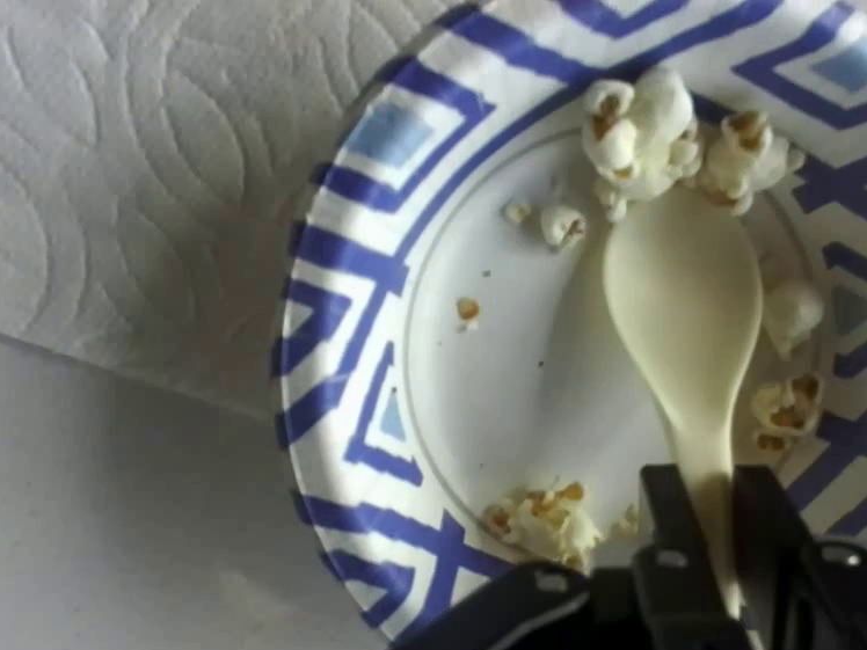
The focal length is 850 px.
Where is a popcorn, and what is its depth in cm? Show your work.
Location: (751, 160)
Edges: (707, 195), (773, 132)
Span in pixels = √((773 − 707)² + (195 − 132)²) = 91 px
Real span ≈ 1.8 cm
Distance = focal length × real span ÷ span in pixels = 850 × 1.8 ÷ 91 = 16.8 cm
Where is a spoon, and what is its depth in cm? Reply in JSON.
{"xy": [684, 291], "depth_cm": 18.1}
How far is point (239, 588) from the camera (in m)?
0.186
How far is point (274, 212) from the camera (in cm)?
17.1
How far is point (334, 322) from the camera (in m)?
0.139
